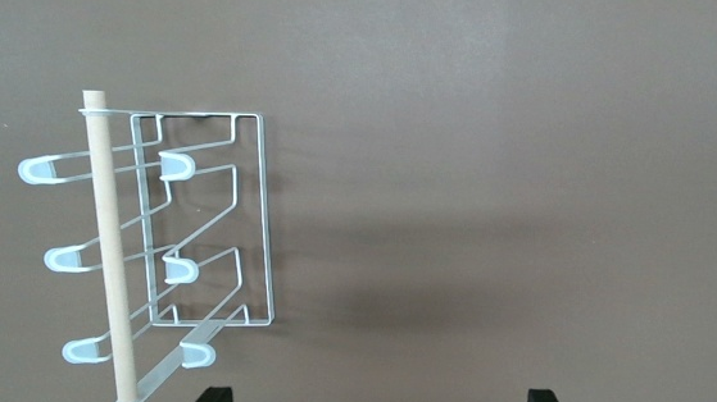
Input: Which way should the gripper move sideways to get away from the light wooden dowel, left or right?
[A] left [B] right
Output: B
Input: Against the rack located at (228, 196) as a reference, what is the depth of the light wooden dowel relative to the camera? Select farther or closer.
[A] closer [B] farther
Output: A
Input: Is the rack located at (228, 196) to the right of the light wooden dowel or to the left of it, in the image?
[A] right [B] left
Output: A
Input: Quick one: down or up in the image to get the gripper clear of the rack located at (228, 196)?
[A] down [B] up
Output: A
